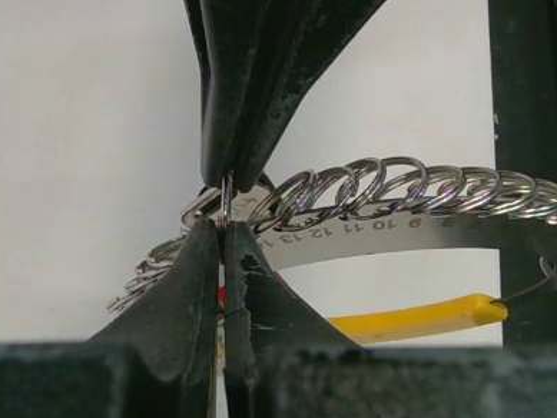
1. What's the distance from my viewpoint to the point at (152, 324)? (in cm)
~8.5 centimetres
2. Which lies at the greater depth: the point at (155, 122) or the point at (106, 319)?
the point at (155, 122)
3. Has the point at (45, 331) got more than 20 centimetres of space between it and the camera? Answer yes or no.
yes
